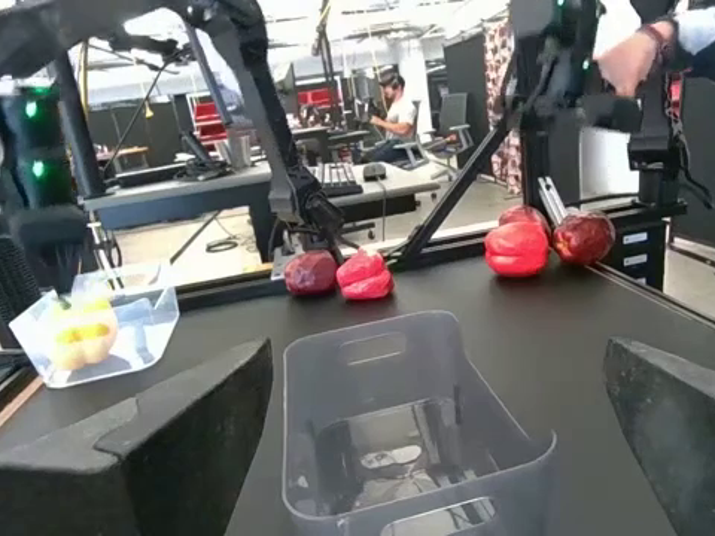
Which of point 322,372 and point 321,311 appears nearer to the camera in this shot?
point 322,372

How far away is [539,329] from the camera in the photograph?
513 millimetres

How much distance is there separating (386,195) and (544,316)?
65.4cm

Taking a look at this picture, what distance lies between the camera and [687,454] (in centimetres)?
7.6

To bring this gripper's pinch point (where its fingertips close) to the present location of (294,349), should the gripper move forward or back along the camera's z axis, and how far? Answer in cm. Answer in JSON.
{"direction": "forward", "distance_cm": 26.4}

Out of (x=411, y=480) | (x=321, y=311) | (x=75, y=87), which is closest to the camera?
(x=411, y=480)

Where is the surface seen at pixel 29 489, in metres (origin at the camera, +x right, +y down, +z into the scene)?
(-0.030, 0.020, 0.047)

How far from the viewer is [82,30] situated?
20.43 inches

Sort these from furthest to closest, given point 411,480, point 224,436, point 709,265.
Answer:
point 709,265 → point 411,480 → point 224,436

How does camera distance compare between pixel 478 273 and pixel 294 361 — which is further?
pixel 478 273

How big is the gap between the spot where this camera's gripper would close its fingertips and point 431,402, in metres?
0.322

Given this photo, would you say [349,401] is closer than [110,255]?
Yes

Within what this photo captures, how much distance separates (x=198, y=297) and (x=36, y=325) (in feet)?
0.805

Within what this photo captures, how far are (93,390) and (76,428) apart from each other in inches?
21.88

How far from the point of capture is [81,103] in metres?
1.081

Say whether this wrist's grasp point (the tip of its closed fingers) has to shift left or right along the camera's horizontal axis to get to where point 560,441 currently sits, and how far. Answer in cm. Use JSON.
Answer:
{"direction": "right", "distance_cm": 13.0}

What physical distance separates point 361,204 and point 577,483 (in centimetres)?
88.4

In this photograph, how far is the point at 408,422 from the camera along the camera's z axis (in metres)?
0.395

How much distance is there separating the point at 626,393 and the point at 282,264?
30.41 inches

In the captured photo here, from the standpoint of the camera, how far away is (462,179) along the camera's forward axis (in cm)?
76.2

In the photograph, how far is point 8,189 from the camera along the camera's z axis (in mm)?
514

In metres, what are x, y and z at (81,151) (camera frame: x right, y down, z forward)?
(-0.590, -0.250, 1.081)

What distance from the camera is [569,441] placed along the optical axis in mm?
338

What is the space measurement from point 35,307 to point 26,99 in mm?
238

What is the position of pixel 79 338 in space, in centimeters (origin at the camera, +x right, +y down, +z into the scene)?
(-30.4, 7.8, 55.2)

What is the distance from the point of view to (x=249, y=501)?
0.347 meters

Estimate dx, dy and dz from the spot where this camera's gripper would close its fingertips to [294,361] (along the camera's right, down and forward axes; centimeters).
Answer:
(-6.7, 5.1, 26.5)
